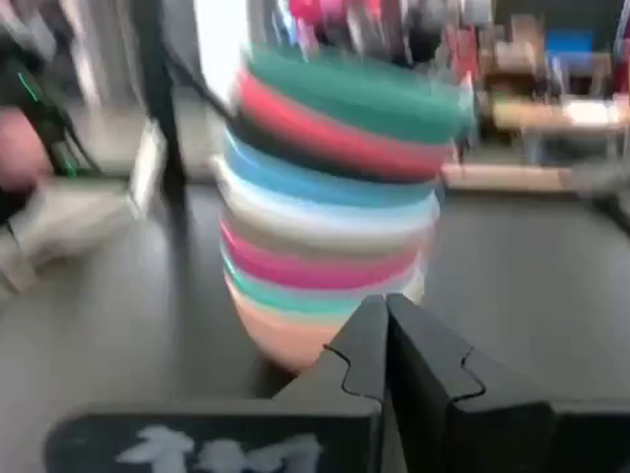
Of the two, the spot at (242, 348) and the spot at (251, 171), the one nearest the camera is the spot at (251, 171).
Measured from the camera, the farther of the spot at (95, 344) and the spot at (393, 184) is the spot at (95, 344).
The distance between the lens and the spot at (555, 348) is 33.1 cm.
